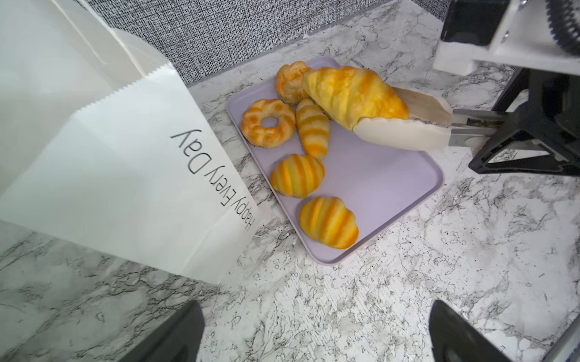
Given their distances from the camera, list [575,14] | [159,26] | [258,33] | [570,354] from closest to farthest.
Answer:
[575,14]
[570,354]
[159,26]
[258,33]

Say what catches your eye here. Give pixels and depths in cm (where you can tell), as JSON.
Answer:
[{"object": "ring", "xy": [268, 123]}, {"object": "paper bag", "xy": [97, 149], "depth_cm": 13.7}, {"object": "large croissant", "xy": [352, 94], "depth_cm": 22.6}]

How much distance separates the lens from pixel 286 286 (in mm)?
336

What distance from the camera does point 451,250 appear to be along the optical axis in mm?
330

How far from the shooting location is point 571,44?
110 mm

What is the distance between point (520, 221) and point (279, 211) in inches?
15.46

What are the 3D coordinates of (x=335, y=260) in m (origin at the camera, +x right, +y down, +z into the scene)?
(0.070, 0.112, 0.340)

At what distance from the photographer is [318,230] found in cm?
32.9

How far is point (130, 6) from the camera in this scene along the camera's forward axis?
0.439 meters

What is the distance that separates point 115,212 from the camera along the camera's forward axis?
161 millimetres

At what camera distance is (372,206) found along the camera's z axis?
0.372 m

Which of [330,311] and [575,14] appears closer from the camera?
[575,14]

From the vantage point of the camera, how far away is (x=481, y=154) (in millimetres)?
188

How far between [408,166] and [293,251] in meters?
0.247

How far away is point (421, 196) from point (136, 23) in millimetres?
593

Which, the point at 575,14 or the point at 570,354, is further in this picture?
the point at 570,354

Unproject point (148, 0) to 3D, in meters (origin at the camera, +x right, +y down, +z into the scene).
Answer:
(-0.251, -0.304, 0.443)

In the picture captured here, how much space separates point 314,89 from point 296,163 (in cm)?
13.9
